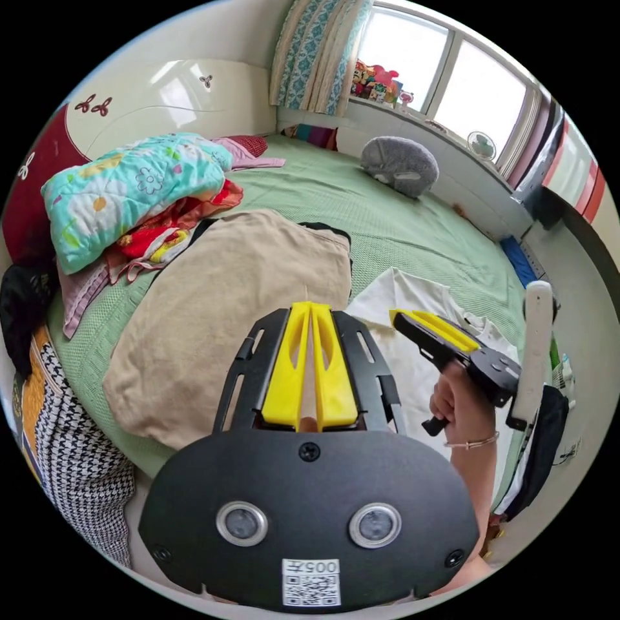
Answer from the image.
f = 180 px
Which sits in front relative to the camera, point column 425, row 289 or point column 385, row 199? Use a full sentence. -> Of point column 425, row 289 and point column 385, row 199, the camera is closer to point column 425, row 289.
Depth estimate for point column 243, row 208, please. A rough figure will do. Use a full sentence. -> From the viewpoint of this photo, point column 243, row 208 is 0.43 m away.
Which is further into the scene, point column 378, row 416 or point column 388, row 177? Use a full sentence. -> Between point column 378, row 416 and point column 388, row 177, the one lying at greater depth is point column 388, row 177.
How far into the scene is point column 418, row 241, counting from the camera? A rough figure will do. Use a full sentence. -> The range from the camera to point column 418, row 241 is 0.51 m.
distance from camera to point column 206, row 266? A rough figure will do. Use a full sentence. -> Point column 206, row 266 sits 0.20 m from the camera.
